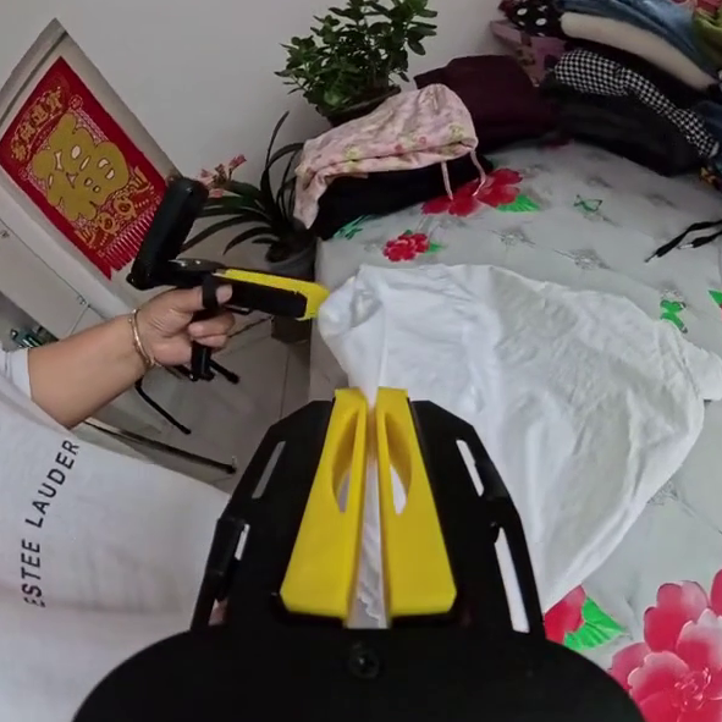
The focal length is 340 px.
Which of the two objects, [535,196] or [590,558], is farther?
[535,196]

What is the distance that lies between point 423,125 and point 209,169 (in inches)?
54.74

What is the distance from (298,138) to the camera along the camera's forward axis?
1436mm

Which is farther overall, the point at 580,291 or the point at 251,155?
the point at 251,155

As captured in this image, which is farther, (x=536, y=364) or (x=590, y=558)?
(x=536, y=364)

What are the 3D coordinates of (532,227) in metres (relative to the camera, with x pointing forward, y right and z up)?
(0.652, 0.360, 0.287)

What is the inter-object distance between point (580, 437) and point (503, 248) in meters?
0.431

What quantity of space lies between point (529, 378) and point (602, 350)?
0.119 meters

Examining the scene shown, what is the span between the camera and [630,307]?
16.96 inches

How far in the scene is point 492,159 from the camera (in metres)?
0.873

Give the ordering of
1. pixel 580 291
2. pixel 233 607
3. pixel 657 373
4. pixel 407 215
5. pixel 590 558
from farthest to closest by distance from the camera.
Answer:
pixel 407 215
pixel 580 291
pixel 657 373
pixel 590 558
pixel 233 607

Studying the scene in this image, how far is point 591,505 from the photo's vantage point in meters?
0.300

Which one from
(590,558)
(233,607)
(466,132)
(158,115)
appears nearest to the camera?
(233,607)

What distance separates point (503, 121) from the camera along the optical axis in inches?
30.14

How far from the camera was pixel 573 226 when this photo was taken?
61.2 cm

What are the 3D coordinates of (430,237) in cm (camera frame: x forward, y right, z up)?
(75.8, 15.9, 28.5)

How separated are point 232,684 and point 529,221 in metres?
0.819

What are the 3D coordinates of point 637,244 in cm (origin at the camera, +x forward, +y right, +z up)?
(52.5, 53.4, 23.9)

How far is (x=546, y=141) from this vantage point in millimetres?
833

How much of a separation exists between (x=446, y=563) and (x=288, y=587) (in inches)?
1.27

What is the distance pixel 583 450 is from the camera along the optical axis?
0.345m

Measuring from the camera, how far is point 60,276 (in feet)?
5.229

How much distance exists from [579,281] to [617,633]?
1.741ft
